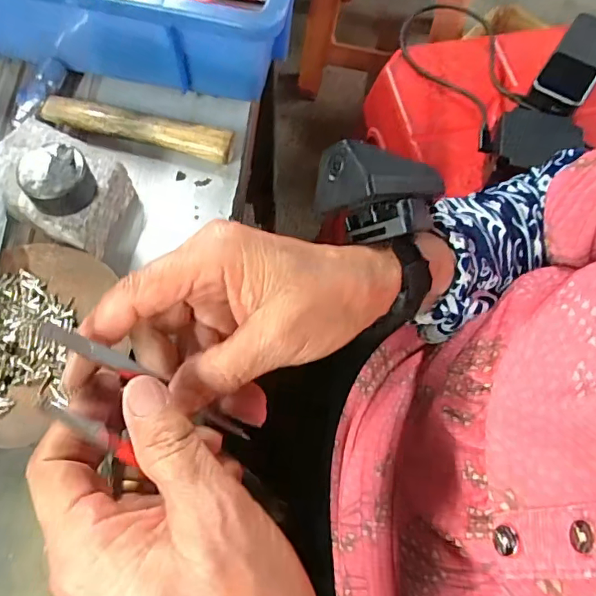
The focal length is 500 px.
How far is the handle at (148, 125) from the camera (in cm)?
34.2
